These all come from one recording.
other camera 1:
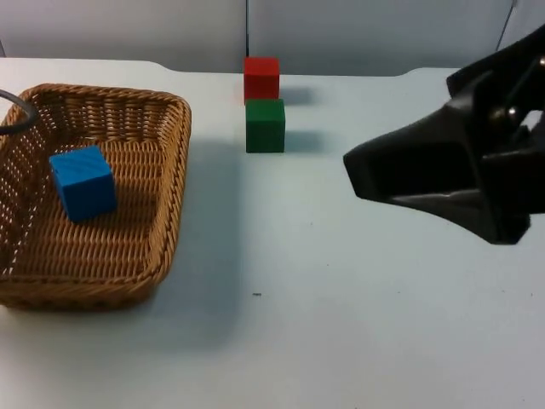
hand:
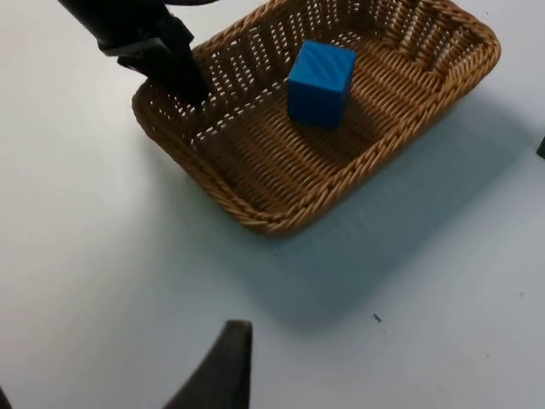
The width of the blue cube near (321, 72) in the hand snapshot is 5.4cm.
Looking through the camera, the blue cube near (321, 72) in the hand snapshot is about 46.1cm away.
